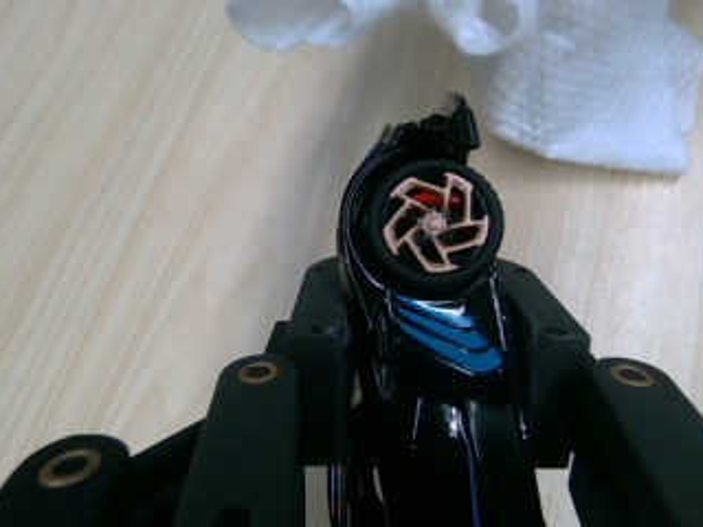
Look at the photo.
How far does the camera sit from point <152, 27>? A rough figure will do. 21 centimetres.
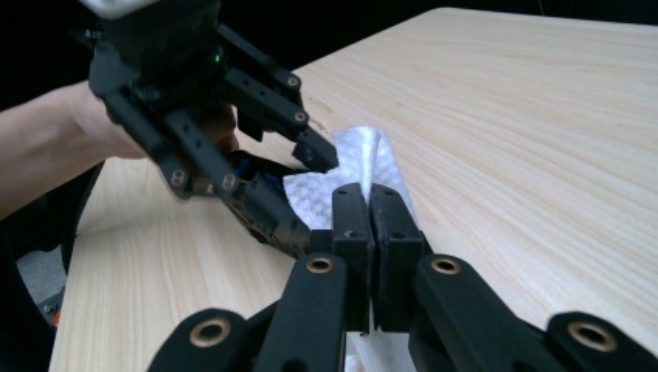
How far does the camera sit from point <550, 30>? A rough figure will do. 40 centimetres.
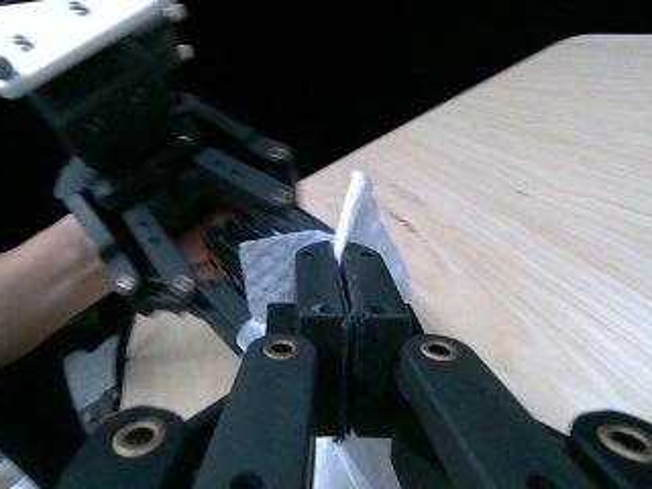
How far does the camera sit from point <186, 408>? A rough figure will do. 29 centimetres.
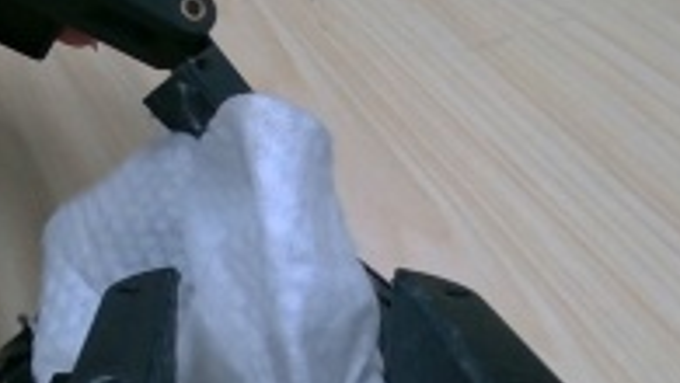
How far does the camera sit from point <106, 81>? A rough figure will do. 24 centimetres.
